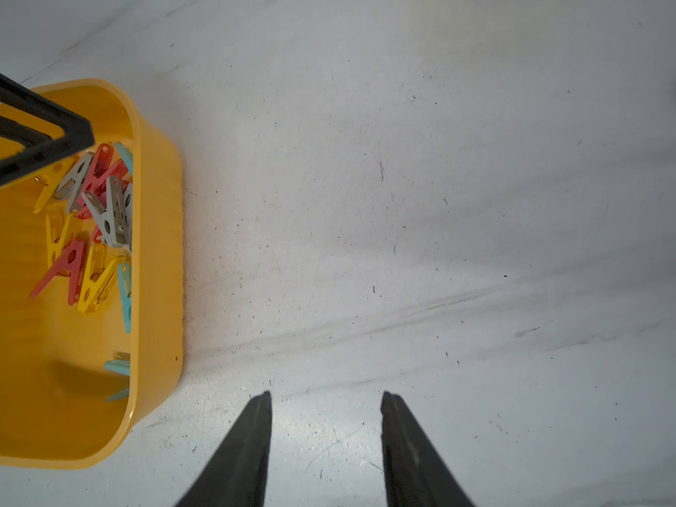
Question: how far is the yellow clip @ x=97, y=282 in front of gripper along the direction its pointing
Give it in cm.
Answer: 14.8 cm in the pointing direction.

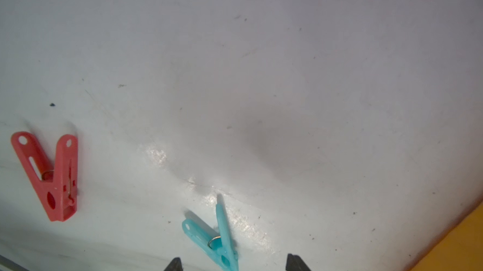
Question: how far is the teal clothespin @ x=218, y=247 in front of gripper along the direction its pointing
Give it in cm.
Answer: 3.4 cm in the pointing direction.

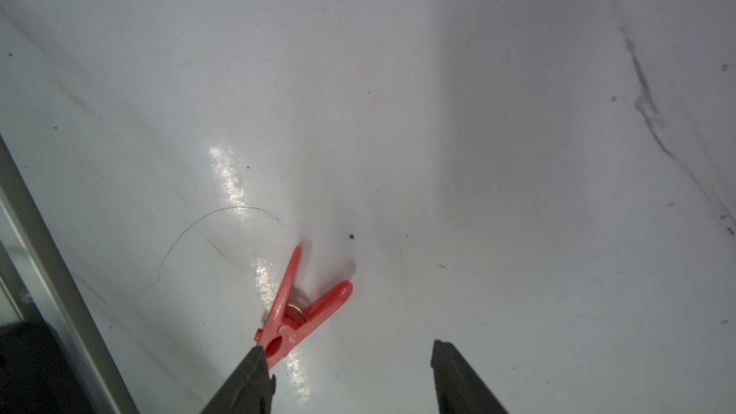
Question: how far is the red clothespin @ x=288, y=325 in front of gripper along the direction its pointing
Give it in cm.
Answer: 2.5 cm in the pointing direction.

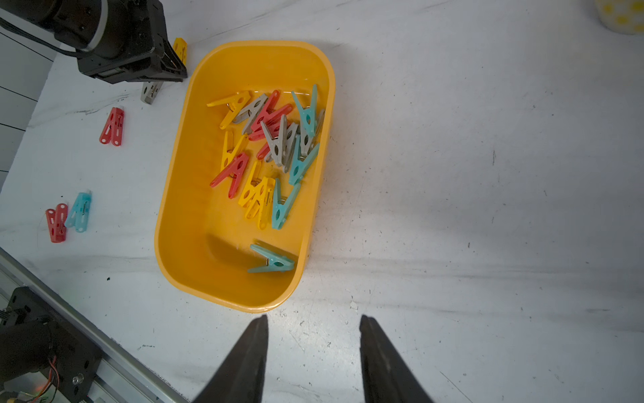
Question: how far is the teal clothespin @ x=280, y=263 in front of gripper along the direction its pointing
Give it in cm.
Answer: 13.8 cm in the pointing direction.

